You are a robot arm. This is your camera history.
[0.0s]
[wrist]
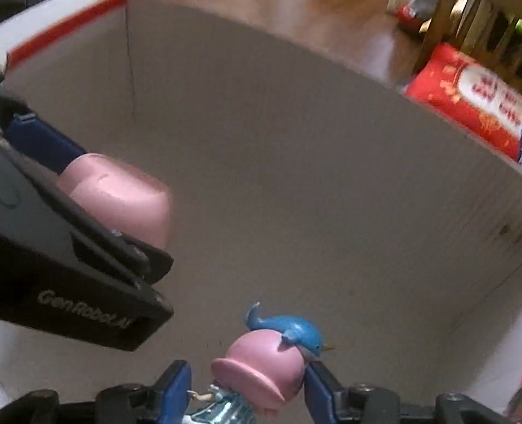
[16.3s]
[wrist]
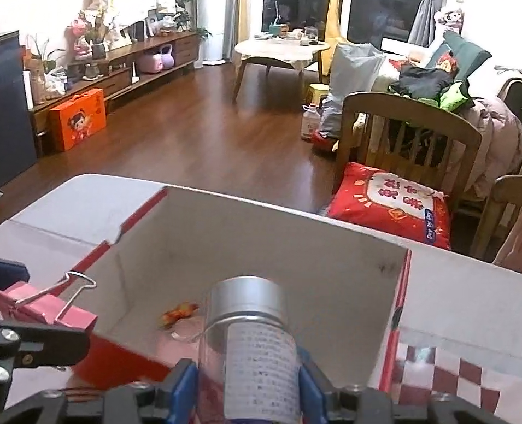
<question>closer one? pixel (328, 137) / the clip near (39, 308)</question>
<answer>The clip near (39, 308).</answer>
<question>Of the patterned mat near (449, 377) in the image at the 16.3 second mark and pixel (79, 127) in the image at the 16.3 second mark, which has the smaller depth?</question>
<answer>The patterned mat near (449, 377) in the image at the 16.3 second mark.</answer>
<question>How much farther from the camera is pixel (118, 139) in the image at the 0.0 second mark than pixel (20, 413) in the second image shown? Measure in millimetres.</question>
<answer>214 millimetres.</answer>
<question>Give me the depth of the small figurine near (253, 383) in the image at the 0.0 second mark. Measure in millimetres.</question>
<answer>127 millimetres.</answer>
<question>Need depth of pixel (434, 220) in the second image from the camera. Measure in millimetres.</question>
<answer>1042 millimetres.</answer>
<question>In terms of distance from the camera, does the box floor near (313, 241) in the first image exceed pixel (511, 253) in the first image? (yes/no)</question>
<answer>Yes.</answer>
